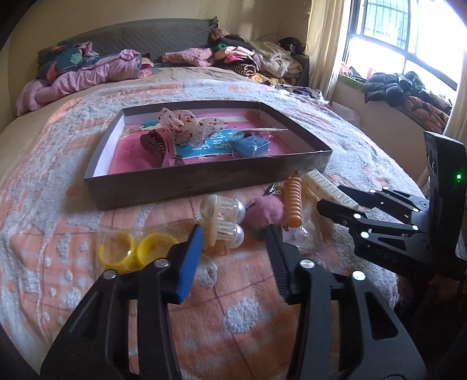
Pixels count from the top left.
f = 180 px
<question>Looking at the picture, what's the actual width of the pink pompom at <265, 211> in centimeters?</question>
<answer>3.4 cm</answer>
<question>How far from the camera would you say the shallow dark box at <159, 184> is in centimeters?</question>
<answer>15.3 cm</answer>
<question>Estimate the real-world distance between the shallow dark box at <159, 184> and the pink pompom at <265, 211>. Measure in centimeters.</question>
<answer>9.5 cm</answer>
